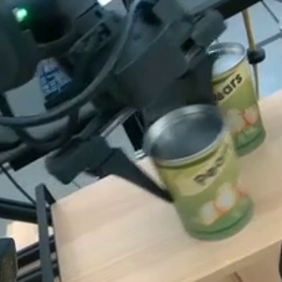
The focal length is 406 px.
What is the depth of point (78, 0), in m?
0.28
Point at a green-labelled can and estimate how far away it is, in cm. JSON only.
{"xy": [200, 188], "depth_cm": 32.0}
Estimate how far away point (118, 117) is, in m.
0.31
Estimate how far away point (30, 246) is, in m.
0.67
